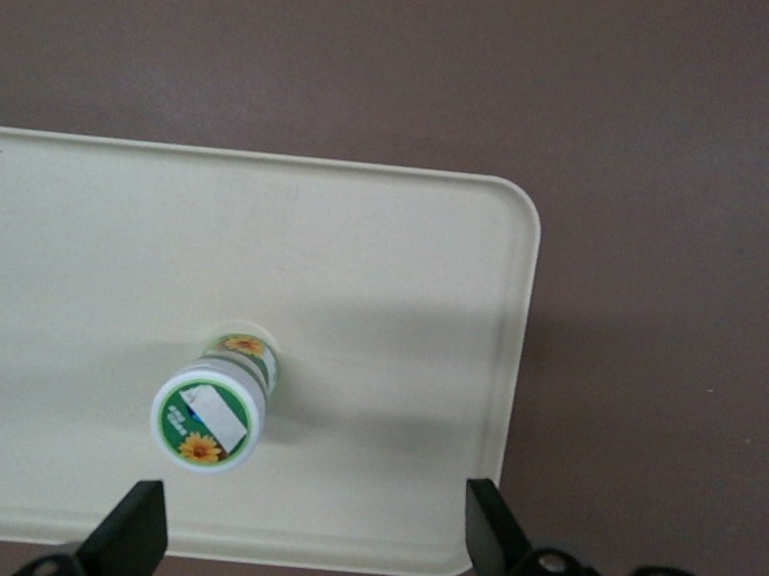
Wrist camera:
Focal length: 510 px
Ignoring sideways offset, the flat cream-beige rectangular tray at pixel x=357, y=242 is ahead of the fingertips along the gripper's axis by 173 mm.
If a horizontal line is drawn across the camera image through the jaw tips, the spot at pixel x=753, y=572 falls below it.
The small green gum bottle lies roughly 99 mm from the fingertips.
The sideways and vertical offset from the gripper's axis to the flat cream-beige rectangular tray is 14 mm to the right and 72 mm up.
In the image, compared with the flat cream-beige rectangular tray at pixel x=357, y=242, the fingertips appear lower.
